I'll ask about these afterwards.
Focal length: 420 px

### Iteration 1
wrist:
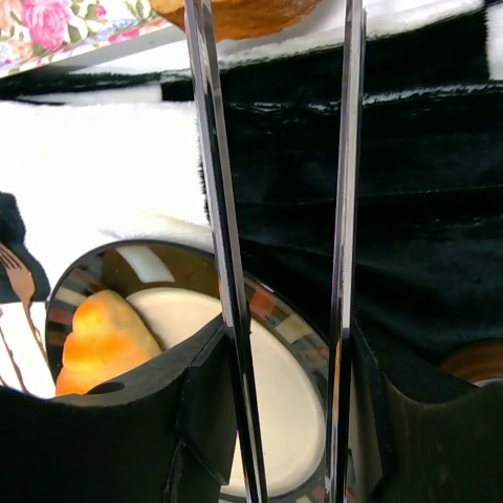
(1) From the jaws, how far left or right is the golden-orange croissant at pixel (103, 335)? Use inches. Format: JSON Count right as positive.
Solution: {"right_in": -4.3}

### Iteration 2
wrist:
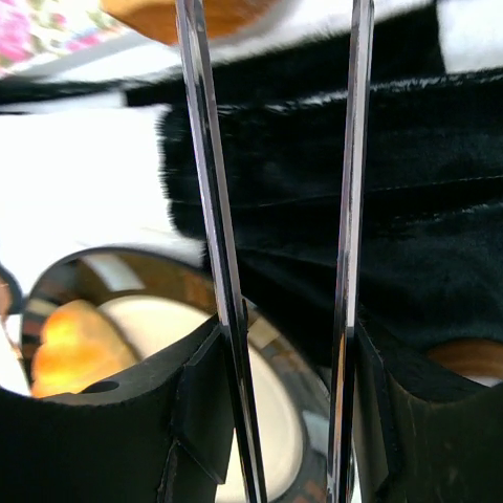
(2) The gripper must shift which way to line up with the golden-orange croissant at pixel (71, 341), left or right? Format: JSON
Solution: {"result": "left"}
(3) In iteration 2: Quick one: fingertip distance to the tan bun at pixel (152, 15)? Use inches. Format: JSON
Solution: {"result_in": 4.9}
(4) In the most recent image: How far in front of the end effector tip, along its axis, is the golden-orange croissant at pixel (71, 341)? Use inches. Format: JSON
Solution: {"result_in": 1.1}
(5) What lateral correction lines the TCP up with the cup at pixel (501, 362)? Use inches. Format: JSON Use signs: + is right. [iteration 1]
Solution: {"right_in": 3.4}
